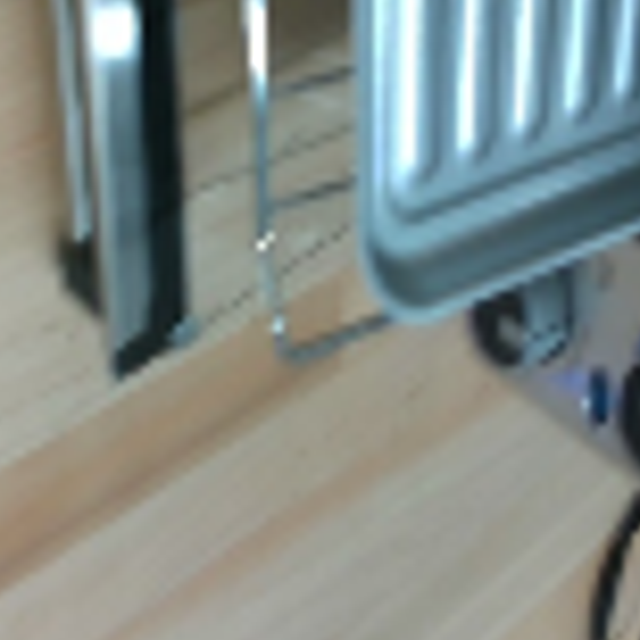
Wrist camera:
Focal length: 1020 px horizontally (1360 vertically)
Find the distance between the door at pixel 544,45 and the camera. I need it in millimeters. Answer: 322 millimeters
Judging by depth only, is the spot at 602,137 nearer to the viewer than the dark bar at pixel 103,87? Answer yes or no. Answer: No
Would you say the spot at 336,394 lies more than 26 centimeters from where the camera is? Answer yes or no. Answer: Yes
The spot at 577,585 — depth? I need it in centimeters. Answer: 64.0 centimeters
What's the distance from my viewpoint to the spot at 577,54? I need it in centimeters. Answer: 33.1 centimeters
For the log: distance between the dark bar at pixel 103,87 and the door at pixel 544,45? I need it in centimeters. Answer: 13.7 centimeters
